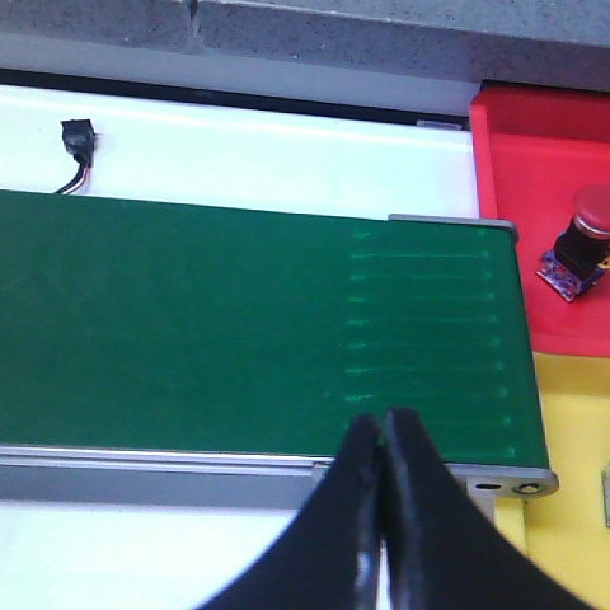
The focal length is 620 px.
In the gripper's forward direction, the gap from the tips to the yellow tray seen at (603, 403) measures 9 inches.
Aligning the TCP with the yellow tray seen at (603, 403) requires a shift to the right.
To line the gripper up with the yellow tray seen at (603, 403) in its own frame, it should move 5 inches to the right and 5 inches down.
